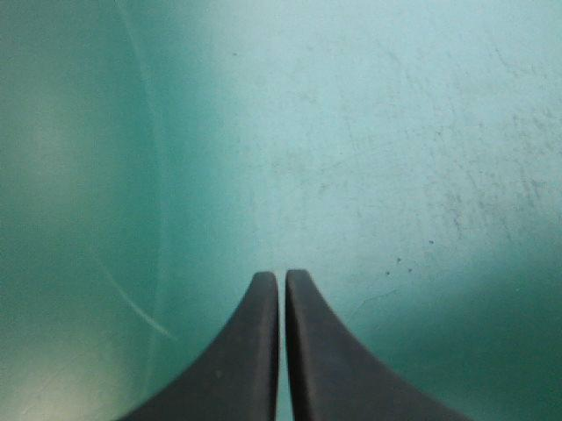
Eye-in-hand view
I need to know which of pixel (433, 376) and pixel (127, 67) is farther from the camera.
Answer: pixel (127, 67)
Can you tell me which is farther away, pixel (408, 396) or pixel (494, 153)?
Answer: pixel (494, 153)
Please compute the straight-line distance between pixel (408, 396) and pixel (127, 67). [centimetres] Digits only.
Answer: 35.6
Tell me if pixel (287, 234) is beyond 70 cm from the camera.
Answer: No
